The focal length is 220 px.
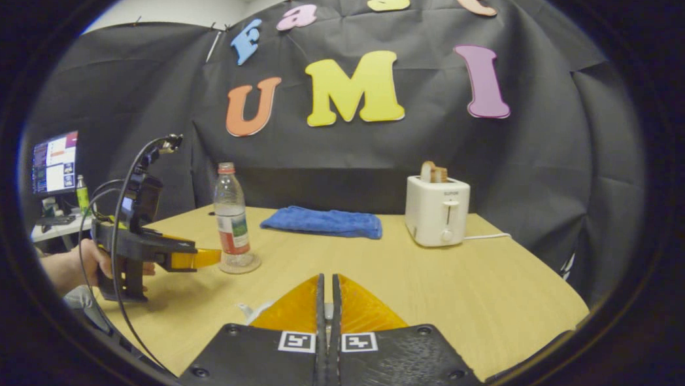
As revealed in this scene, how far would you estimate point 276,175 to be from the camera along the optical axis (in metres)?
0.782

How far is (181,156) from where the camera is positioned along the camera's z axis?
2.674 ft

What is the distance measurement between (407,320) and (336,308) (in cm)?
20.1

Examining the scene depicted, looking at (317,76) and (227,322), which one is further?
(317,76)

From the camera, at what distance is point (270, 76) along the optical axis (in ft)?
2.443

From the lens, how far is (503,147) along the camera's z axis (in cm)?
49.2

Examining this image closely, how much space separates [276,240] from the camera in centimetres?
51.0

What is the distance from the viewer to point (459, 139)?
21.57 inches

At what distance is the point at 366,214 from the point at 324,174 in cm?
21.6

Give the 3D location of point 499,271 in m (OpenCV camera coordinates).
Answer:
(0.305, 0.174, 0.289)

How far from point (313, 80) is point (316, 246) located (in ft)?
2.206

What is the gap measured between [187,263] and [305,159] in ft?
1.932

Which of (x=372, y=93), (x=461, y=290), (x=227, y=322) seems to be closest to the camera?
(x=227, y=322)

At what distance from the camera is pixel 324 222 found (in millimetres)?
597

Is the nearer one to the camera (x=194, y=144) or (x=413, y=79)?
(x=413, y=79)

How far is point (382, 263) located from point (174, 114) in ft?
3.885

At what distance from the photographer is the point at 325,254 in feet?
1.448

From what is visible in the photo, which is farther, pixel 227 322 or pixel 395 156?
pixel 395 156

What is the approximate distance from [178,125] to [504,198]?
146.6 centimetres

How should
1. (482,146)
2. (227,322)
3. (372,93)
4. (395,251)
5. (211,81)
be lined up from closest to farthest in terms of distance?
(227,322), (395,251), (482,146), (372,93), (211,81)

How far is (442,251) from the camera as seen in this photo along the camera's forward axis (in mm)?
418

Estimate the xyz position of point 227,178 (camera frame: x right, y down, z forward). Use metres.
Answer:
(-0.212, -0.029, 0.342)

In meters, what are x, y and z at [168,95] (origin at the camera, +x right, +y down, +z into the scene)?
(-0.904, -0.569, 0.677)
